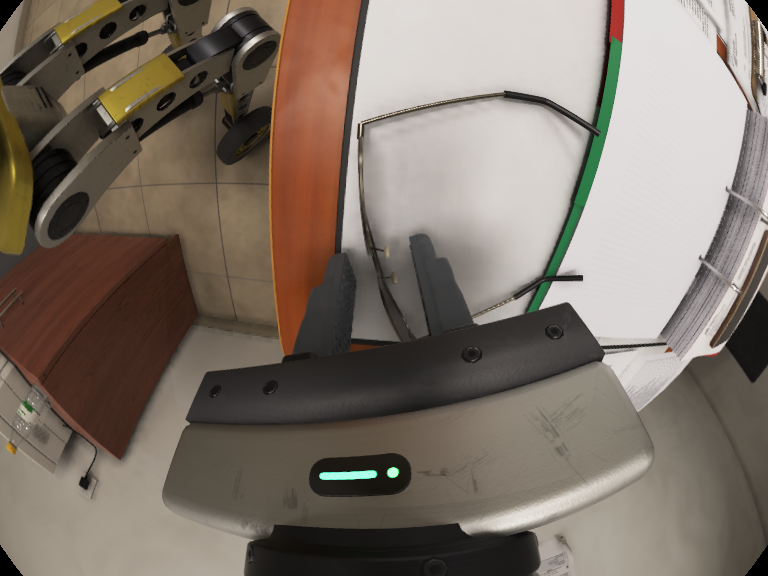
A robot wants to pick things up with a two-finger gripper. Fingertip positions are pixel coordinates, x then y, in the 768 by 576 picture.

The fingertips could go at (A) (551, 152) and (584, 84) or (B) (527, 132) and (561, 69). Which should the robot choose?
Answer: A

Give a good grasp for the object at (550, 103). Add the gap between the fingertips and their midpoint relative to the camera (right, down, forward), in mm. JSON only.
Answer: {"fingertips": [[559, 136], [578, 98]], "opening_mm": 26, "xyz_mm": [99, -91, 106]}

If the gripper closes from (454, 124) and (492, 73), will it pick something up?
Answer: No

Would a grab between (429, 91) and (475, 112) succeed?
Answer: No

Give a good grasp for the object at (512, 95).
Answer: [[446, 78], [458, 125]]

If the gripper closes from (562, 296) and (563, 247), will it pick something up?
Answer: Yes

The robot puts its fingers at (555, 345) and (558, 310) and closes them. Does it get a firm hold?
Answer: No

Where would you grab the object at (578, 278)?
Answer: [[560, 259], [563, 288]]

